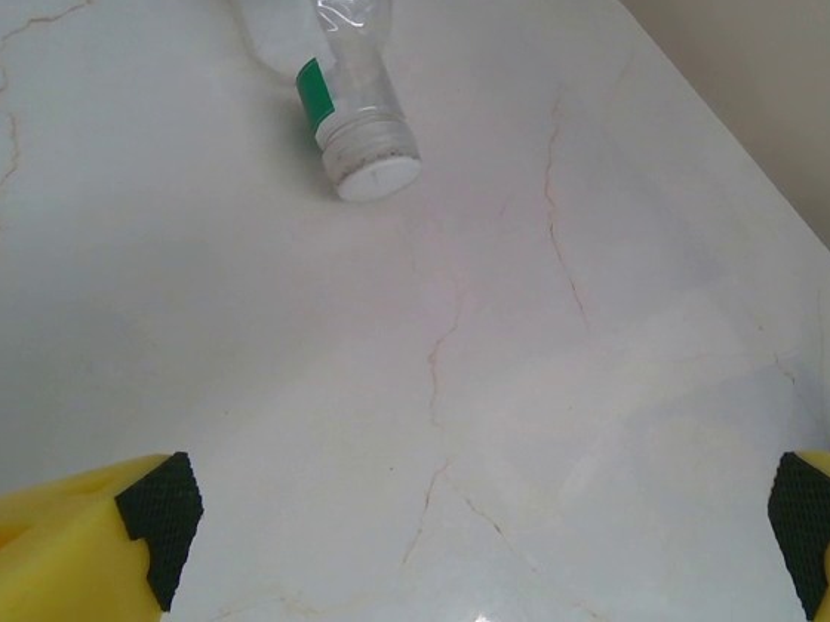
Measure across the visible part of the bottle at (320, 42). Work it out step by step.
Physical size ≈ 6.5 cm
Edge pixels: (266, 64), (390, 16)
Apparent size = √((390 - 266)² + (64 - 16)²) = 133 px
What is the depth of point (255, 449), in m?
0.204
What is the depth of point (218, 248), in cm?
22.9
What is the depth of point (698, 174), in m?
0.466
